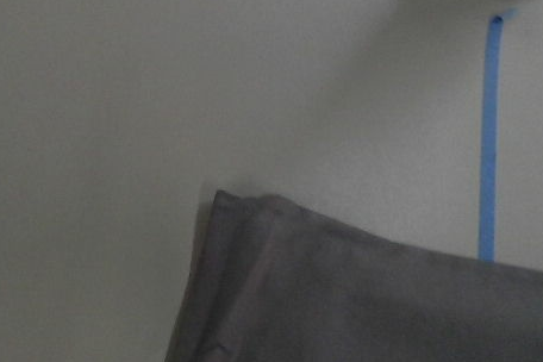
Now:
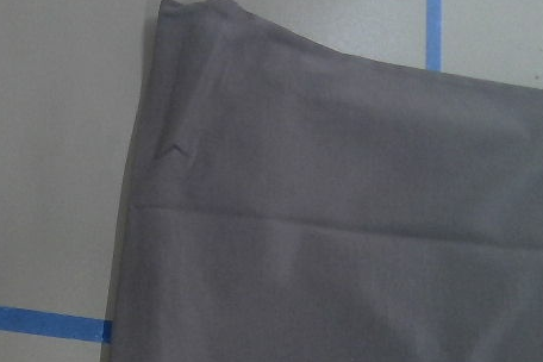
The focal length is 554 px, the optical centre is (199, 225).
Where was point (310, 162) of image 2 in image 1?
[354, 361]
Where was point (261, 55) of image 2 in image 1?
[310, 247]
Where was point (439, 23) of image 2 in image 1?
[496, 210]
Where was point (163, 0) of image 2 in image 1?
[219, 192]
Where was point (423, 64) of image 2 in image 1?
[476, 254]
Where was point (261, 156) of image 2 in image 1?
[305, 354]
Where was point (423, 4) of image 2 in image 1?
[479, 190]
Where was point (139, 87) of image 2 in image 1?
[189, 280]
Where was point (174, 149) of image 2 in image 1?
[216, 347]
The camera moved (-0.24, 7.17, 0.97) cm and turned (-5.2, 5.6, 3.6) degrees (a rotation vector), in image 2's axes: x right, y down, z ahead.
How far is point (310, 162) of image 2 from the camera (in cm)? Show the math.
Match in image 1: (354, 361)
Lens distortion: small
Corrected for the turn = (354, 361) rotated by (5.2, -5.6, -3.6) degrees = (301, 298)
Parallax in y = 298 - 162 = 136 px
Pixels from centre = 298 - 225 = 73 px
Depth = (focal length * move down - pixels from centre * move ahead) / parallax = (554 * 7.17 - 73 * 0.97) / 136 = (3972.18 - 70.81) / 136 = 3901.37 / 136 = 28.7 cm
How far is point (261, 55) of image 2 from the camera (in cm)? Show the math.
Match in image 1: (310, 247)
Lens distortion: small
Corrected for the turn = (310, 247) rotated by (5.2, -5.6, -3.6) degrees = (254, 191)
Parallax in y = 191 - 55 = 136 px
Pixels from centre = 191 - 225 = -34 px
Depth = (focal length * move down - pixels from centre * move ahead) / parallax = (554 * 7.17 - (-34) * 0.97) / 136 = (3972.18 - (-32.98)) / 136 = 4005.16 / 136 = 29.4 cm
